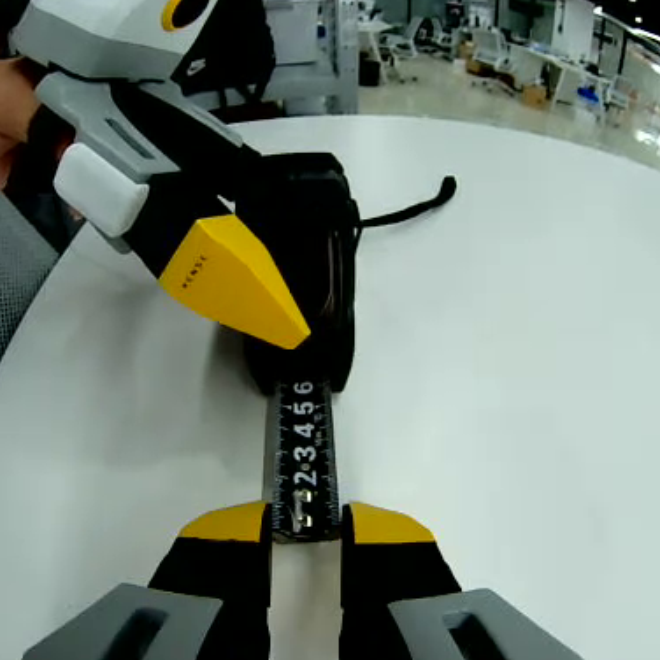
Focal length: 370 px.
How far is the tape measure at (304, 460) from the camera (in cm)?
12.5
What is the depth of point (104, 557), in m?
0.114
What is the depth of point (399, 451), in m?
0.146
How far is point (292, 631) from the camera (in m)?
0.098
